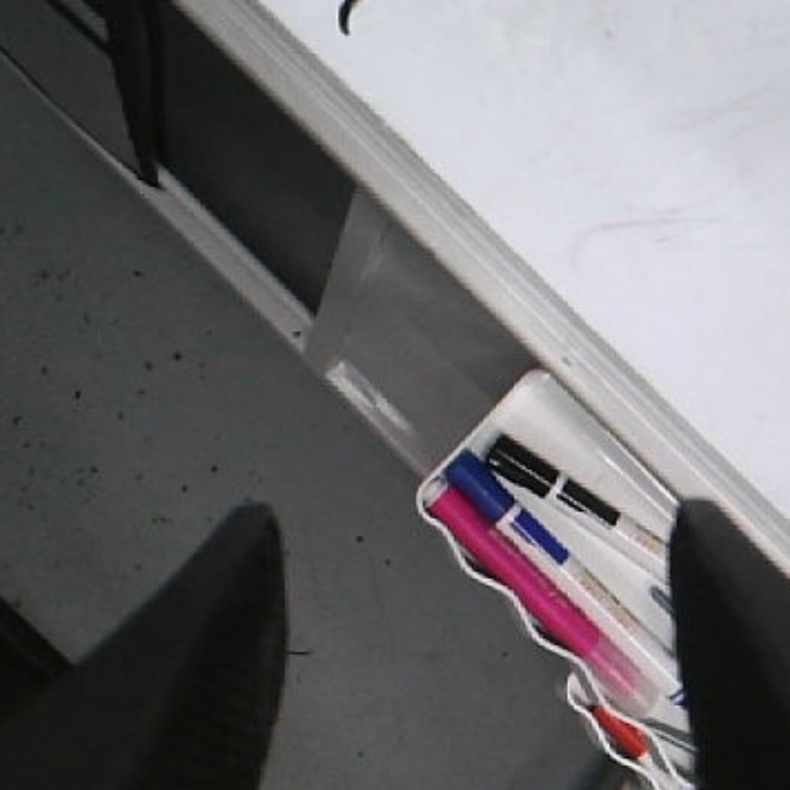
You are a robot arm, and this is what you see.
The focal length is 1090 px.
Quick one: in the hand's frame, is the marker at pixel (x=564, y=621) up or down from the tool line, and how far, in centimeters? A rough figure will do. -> down by 23
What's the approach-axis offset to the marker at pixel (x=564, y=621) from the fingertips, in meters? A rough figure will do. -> 0.28
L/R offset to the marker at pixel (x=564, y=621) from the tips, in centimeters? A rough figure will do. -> right by 4
